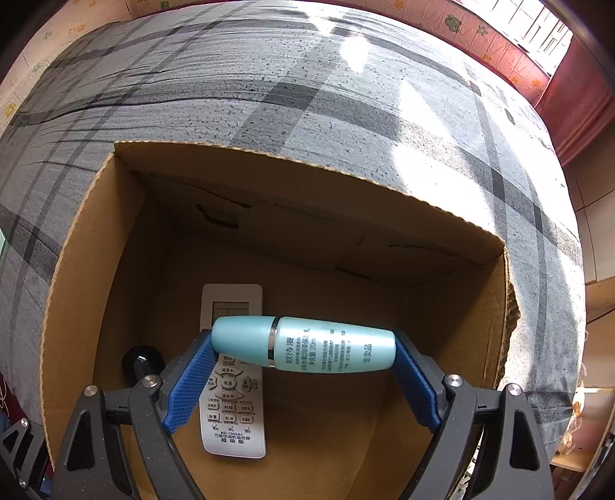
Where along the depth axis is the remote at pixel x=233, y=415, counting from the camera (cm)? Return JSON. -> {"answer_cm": 13.4}
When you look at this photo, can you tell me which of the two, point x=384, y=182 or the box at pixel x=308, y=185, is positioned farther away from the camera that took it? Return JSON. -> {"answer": "point x=384, y=182"}
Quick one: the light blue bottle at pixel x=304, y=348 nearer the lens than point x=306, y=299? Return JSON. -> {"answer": true}
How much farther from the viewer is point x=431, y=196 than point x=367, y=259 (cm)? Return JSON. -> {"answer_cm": 6.9}
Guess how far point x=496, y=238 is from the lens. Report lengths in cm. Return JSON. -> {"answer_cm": 8.4}
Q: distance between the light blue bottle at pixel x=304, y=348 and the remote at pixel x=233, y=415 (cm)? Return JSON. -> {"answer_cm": 9.0}
